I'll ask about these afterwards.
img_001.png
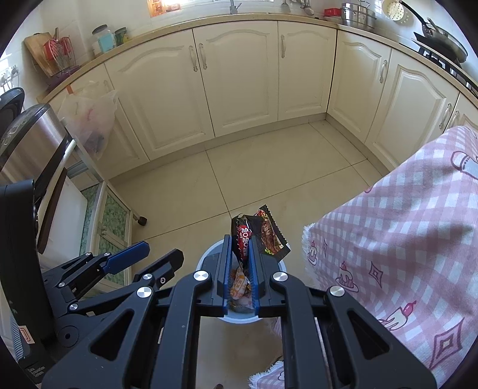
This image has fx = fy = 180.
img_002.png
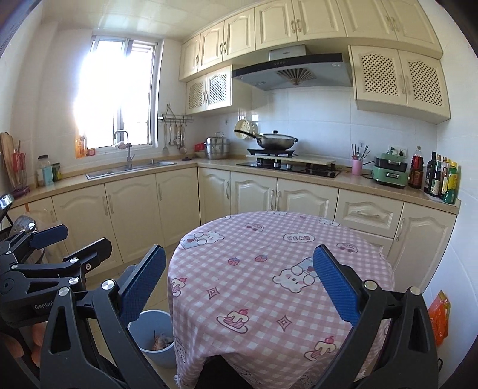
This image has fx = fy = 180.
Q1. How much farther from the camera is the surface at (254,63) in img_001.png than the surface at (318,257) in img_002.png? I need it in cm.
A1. 67.4 cm

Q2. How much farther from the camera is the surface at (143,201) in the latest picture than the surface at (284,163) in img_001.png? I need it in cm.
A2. 27.9 cm

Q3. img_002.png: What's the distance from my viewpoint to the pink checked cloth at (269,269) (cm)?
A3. approximately 38.3 cm

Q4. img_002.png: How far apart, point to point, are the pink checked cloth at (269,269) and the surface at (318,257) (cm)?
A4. approximately 30.5 cm

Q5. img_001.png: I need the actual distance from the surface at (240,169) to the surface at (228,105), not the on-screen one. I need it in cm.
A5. approximately 36.7 cm

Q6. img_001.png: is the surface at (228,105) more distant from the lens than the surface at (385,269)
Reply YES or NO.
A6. YES

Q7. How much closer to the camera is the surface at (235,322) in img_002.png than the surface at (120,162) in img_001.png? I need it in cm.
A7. 71.8 cm

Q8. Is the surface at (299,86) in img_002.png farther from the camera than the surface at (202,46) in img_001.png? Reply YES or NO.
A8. YES

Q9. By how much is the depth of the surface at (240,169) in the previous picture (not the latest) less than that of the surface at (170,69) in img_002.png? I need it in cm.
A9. 70.6 cm

